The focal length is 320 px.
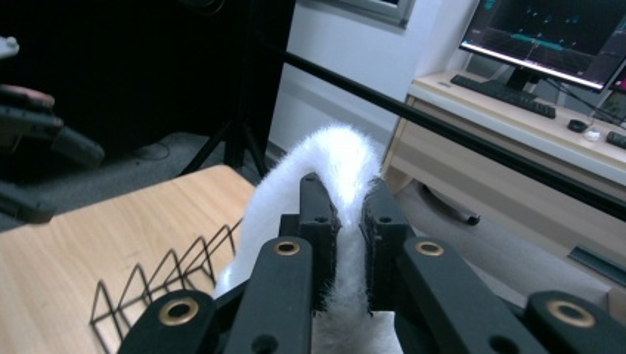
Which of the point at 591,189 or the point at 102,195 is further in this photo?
the point at 102,195

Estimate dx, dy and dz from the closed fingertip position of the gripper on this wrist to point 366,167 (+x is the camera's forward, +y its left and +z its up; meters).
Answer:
(0.002, -0.011, 0.010)

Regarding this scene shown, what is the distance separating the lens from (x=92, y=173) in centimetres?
156.8

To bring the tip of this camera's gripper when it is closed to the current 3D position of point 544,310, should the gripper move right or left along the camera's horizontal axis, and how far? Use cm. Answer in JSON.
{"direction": "right", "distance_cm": 3.0}

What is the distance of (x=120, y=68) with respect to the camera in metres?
1.36

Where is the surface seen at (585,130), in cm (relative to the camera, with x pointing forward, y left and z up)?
(120.8, -103.6, 17.6)

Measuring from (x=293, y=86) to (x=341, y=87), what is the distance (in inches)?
23.93

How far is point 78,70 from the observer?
4.109 feet

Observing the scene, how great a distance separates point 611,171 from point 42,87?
6.528 ft

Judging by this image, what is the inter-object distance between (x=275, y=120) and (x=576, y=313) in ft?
6.28

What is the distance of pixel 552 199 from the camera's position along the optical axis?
1.17 meters

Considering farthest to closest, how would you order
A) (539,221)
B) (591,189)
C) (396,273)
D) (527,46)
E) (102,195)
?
(102,195)
(527,46)
(539,221)
(591,189)
(396,273)

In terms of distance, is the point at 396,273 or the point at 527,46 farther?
the point at 527,46

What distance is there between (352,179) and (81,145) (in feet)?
0.97

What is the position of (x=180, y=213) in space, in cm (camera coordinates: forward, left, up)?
(60.6, 24.9, -6.9)

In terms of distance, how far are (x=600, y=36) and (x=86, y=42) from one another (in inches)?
76.53

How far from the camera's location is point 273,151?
201.4 cm

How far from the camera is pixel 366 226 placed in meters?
0.09

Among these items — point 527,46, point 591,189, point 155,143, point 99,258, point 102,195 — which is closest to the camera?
point 99,258

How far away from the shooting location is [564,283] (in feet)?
5.17

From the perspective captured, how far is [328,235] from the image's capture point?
8.1cm

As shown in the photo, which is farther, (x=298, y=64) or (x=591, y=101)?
(x=591, y=101)

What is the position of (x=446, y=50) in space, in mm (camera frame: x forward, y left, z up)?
(1443, -606, 570)

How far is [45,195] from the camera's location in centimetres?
138.6

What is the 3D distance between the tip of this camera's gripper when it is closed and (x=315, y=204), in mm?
24

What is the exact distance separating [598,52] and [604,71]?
0.08 metres

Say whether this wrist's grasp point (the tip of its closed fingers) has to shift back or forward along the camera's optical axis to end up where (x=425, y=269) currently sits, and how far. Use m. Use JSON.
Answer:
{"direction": "back", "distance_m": 0.050}
